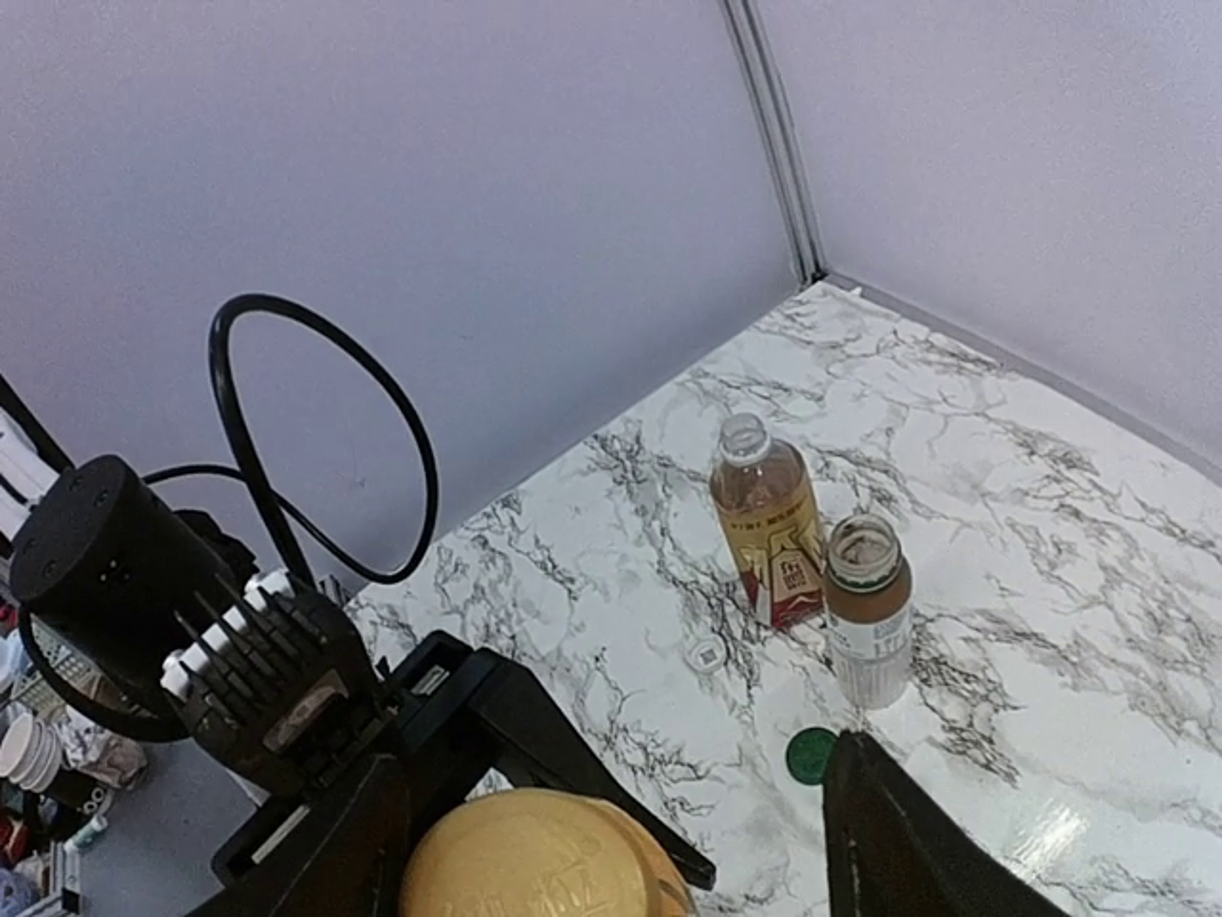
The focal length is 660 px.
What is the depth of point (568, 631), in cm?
56.1
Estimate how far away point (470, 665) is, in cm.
17.5
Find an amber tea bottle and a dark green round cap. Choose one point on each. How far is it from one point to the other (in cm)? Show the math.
Amber tea bottle: pixel (760, 488), depth ≈ 39.7 cm
Dark green round cap: pixel (808, 753), depth ≈ 39.6 cm
Gap in the image plane ≈ 18.5 cm
Depth gap = 39.7 − 39.6 = 0.1 cm
Straight-line distance = √(gap in the image plane² + depth gap²) = √(18.5² + 0.1²) = 18.5 cm
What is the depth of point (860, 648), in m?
0.349
